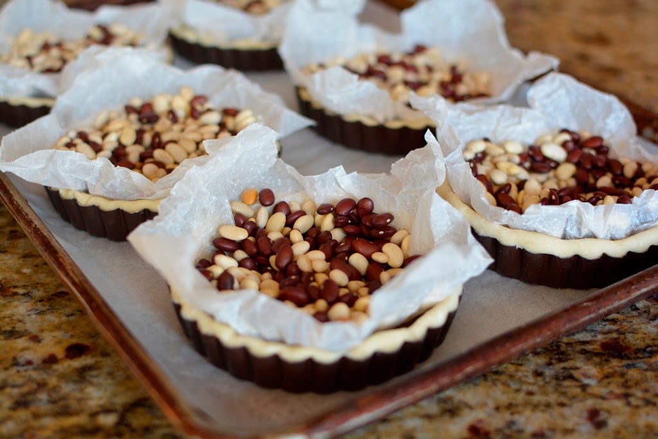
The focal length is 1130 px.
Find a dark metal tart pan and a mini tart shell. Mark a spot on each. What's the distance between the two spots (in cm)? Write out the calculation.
Dark metal tart pan: at (98, 218), depth ≈ 53.0 cm
Mini tart shell: at (317, 360), depth ≈ 42.5 cm
Gap in the image plane ≈ 11.7 cm
Depth gap = 53.0 − 42.5 = 10.5 cm
Total distance = √(gap in the image plane² + depth gap²) = √(11.7² + 10.5²) = 15.7 cm
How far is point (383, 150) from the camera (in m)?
0.61
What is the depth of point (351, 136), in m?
0.62
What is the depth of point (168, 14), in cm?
70.6
